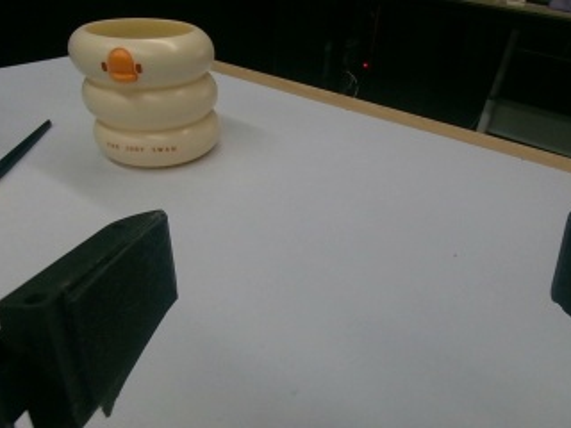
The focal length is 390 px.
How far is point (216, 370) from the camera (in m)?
0.176
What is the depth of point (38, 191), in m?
0.277
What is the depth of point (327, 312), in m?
0.207
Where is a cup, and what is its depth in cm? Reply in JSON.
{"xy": [141, 57], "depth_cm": 26.1}
